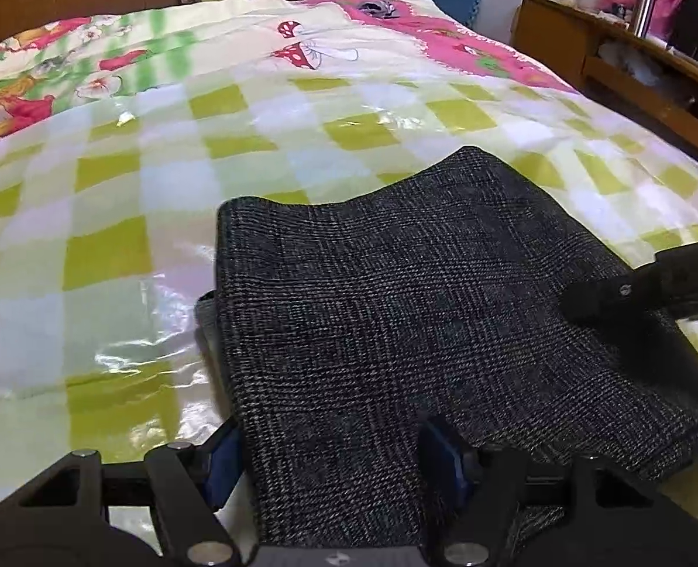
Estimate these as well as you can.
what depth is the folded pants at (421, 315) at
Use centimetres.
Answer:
18.4 cm, roughly.
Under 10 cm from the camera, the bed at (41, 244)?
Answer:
nope
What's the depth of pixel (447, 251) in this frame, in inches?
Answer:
Maybe 8.3 in.
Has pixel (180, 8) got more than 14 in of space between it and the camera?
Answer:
yep
